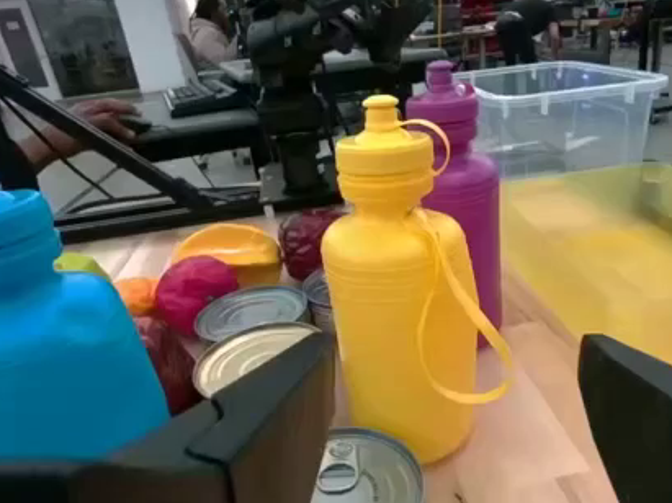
Q1. Which one's nearer, pixel (x=425, y=108) or the yellow bottle at (x=399, y=280)?
[A] the yellow bottle at (x=399, y=280)
[B] pixel (x=425, y=108)
A1. A

Q2. how far apart the yellow bottle at (x=399, y=280) and pixel (x=645, y=430)
[A] 0.360 m
[B] 1.557 m
[C] 0.173 m
[D] 0.748 m
A2. C

Q3. Distance of the can at (x=358, y=492) from the lens?
[A] 0.242 m
[B] 0.519 m
[C] 1.112 m
A3. A

